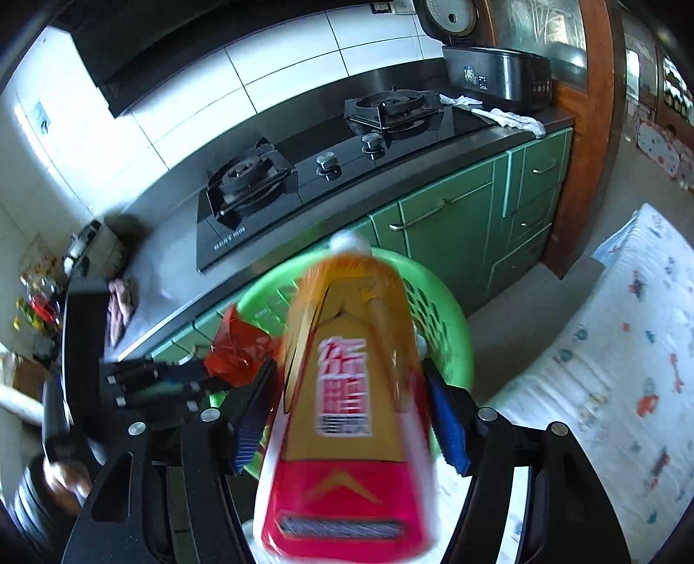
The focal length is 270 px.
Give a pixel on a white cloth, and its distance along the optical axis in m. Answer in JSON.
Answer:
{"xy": [508, 115], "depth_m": 0.443}

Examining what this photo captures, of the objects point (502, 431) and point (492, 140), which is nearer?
point (502, 431)

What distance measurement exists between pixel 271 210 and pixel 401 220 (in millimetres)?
250

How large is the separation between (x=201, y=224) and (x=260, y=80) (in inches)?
18.94

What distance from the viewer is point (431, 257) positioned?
0.613 metres

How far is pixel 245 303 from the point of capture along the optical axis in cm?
31.1

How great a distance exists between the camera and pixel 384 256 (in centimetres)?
28.6

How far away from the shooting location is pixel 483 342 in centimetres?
93.5

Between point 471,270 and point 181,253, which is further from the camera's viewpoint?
point 471,270

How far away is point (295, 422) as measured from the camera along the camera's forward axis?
81mm

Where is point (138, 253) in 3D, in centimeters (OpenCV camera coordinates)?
(-63.1, -12.7, 62.4)

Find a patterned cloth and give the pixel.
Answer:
(607, 391)

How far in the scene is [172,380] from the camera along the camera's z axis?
0.189 m

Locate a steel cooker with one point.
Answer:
(499, 74)

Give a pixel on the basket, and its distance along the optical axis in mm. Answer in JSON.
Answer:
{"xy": [447, 330], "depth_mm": 234}

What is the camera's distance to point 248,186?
0.536 metres

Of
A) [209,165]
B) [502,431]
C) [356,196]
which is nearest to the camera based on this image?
[502,431]

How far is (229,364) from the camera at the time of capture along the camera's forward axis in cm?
20.3

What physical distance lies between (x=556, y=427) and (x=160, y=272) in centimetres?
67.0

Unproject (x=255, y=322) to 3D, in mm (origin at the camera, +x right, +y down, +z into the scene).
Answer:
(-115, 34, 325)

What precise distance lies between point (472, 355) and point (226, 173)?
65.1cm
